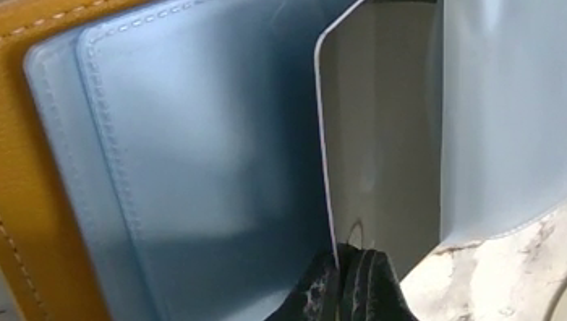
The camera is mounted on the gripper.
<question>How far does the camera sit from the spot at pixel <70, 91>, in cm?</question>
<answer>10.4</answer>
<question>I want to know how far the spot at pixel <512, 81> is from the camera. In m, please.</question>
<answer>0.164</answer>
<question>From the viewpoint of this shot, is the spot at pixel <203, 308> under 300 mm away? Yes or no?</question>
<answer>yes</answer>
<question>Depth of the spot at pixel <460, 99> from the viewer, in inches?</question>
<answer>6.3</answer>
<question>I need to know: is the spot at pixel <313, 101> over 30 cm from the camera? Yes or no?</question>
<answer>no</answer>
